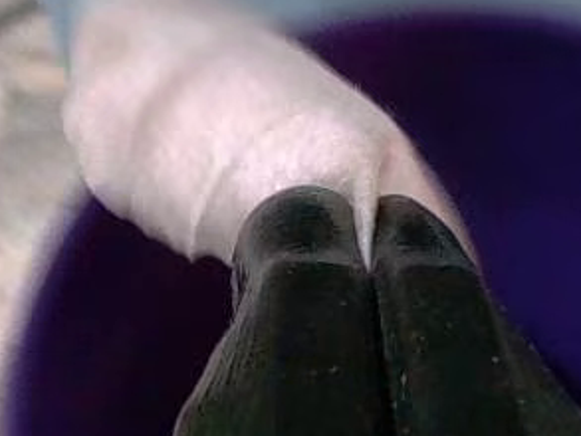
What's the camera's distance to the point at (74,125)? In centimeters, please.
About 21.0 centimeters.
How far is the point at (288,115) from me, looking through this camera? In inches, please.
About 5.0 inches.
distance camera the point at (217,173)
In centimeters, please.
About 13.3 centimeters.
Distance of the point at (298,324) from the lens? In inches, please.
About 2.7 inches.
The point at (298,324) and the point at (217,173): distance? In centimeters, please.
About 6.9 centimeters.
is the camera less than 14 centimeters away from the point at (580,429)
Yes.
